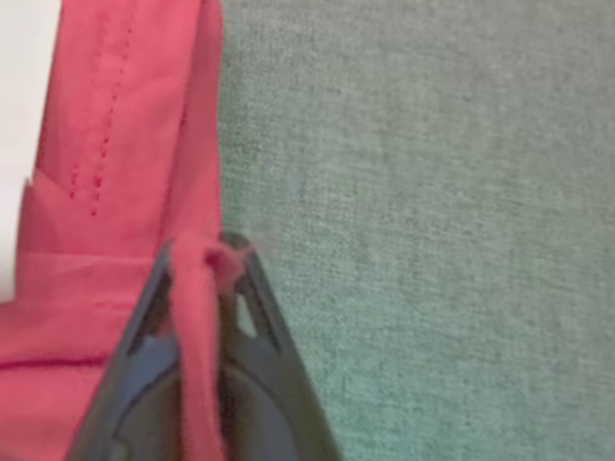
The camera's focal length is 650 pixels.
[request] What depth does the camera see the surface at (198, 33) at?
[reply] About 116 mm.
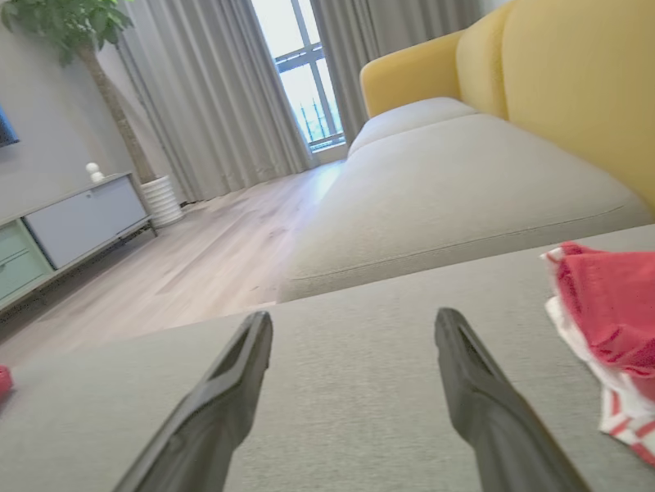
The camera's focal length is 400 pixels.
[request] What depth does the camera see the surface at (89, 166) at?
[reply] About 2971 mm.
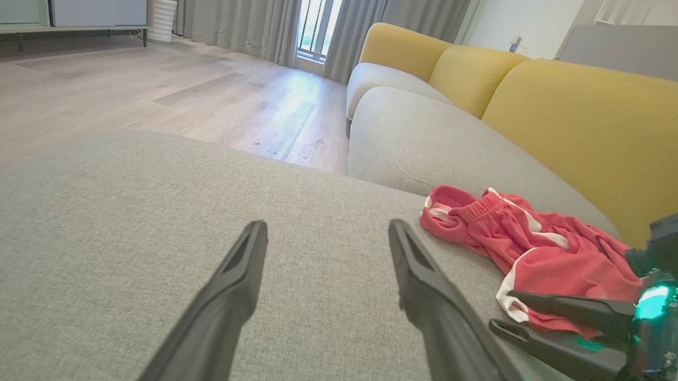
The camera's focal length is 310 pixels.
[request] What depth does the camera see the surface at (156, 15) at?
[reply] About 2619 mm.
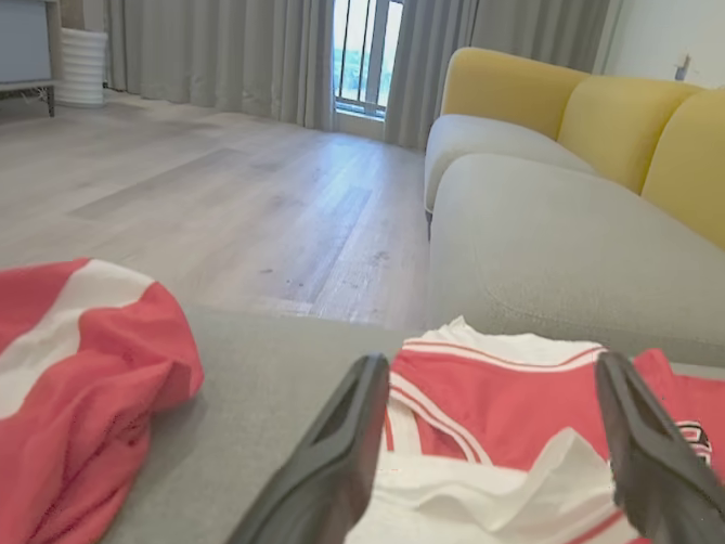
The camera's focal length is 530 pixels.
[request] What depth does the camera see the surface at (227, 508) at?
[reply] About 234 mm.
